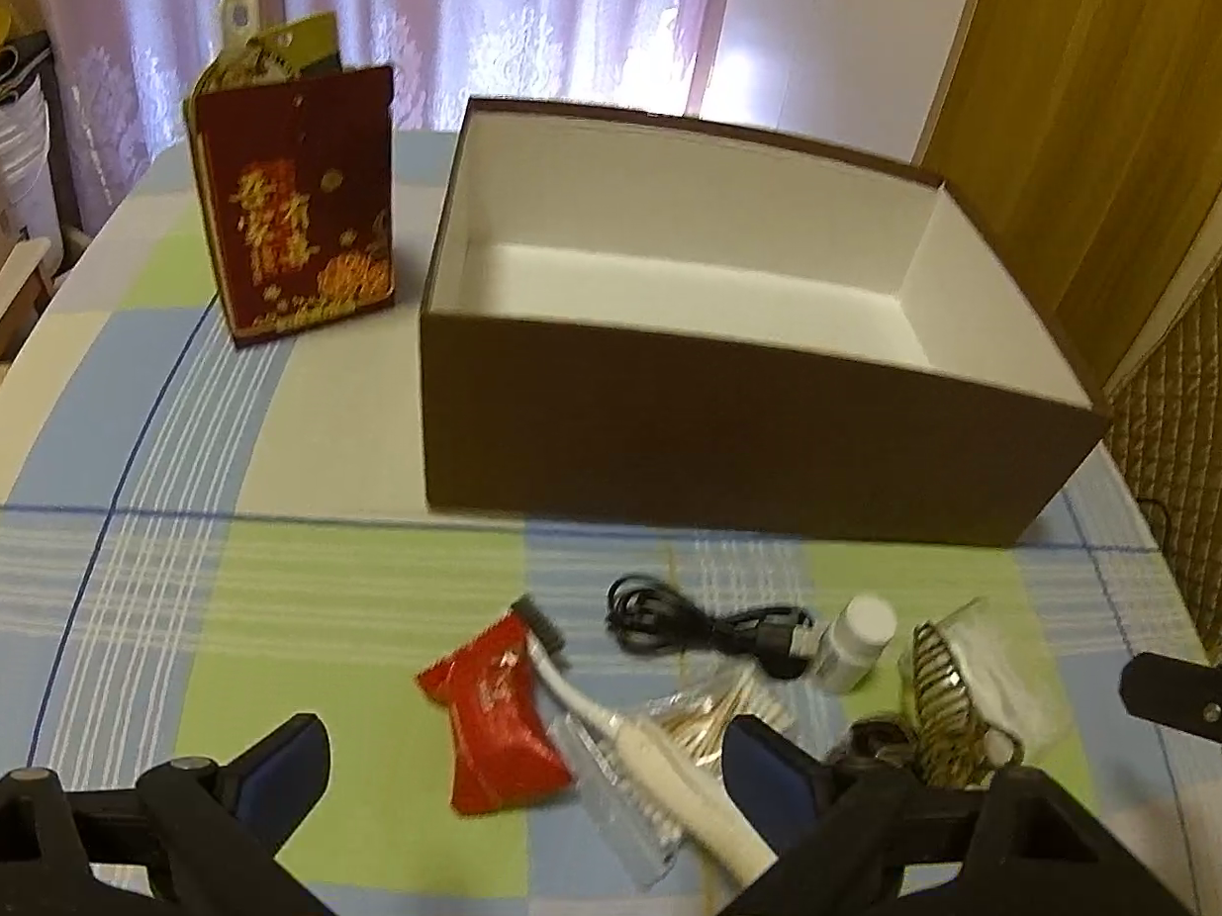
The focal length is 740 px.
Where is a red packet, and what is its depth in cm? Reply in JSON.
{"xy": [498, 718], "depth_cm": 27.0}
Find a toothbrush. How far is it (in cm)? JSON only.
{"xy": [648, 757], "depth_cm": 26.8}
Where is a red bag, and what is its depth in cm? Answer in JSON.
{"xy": [296, 200], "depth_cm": 35.6}
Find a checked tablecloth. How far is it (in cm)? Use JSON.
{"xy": [228, 598], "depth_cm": 32.9}
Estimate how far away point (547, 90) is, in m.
1.336
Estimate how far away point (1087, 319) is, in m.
0.772
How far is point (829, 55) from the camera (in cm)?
77.4
